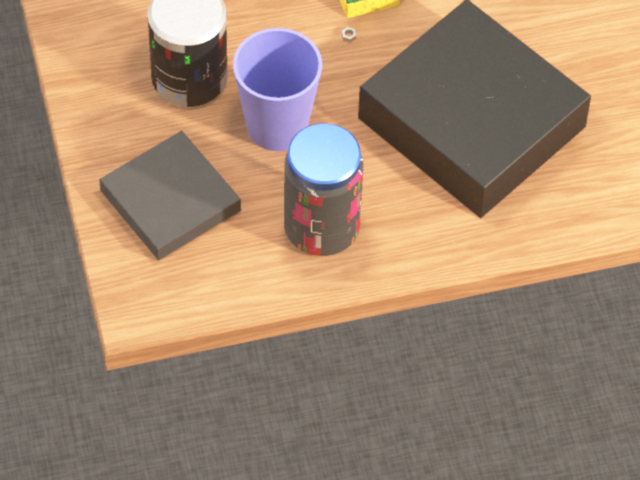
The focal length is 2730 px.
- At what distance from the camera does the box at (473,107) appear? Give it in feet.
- about 8.4 feet
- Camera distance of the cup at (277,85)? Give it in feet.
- about 8.6 feet
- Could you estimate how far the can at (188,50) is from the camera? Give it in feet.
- about 8.4 feet
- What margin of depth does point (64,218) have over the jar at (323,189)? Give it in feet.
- about 3.6 feet
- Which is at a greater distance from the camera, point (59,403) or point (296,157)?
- point (59,403)
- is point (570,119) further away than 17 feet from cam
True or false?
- false
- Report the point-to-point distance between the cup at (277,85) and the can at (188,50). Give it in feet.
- about 0.4 feet
